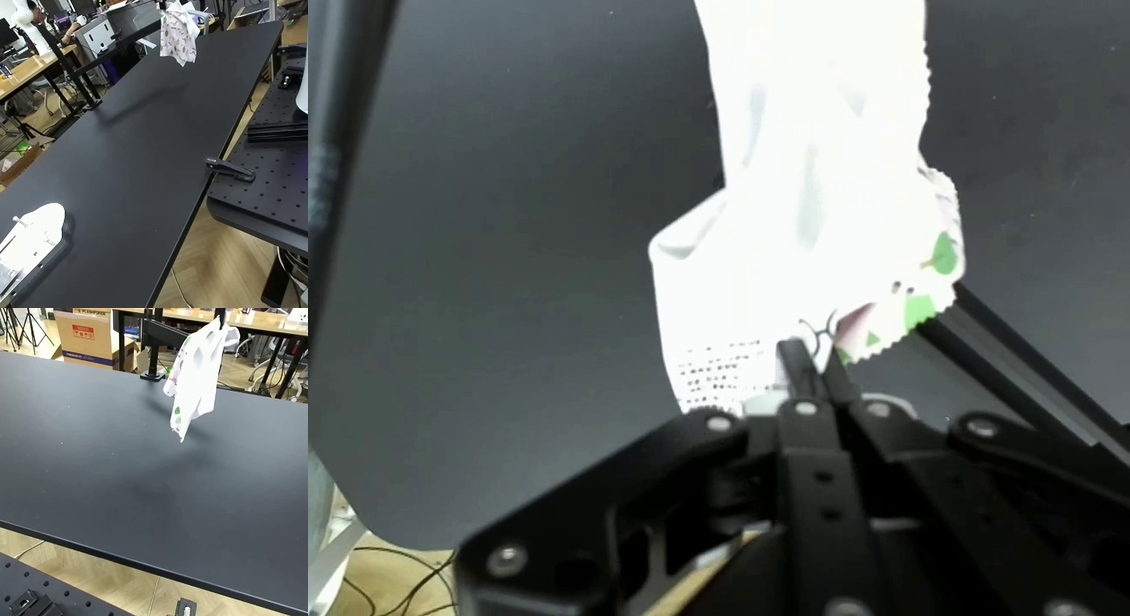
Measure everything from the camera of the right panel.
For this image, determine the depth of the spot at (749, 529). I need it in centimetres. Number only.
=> 12.5
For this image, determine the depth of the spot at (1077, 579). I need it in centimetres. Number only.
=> 7.6
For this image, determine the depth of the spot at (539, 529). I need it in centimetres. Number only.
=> 9.0
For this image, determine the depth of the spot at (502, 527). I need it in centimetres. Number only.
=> 9.1
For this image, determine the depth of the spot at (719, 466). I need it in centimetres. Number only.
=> 11.6
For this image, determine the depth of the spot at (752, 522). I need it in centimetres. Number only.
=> 12.6
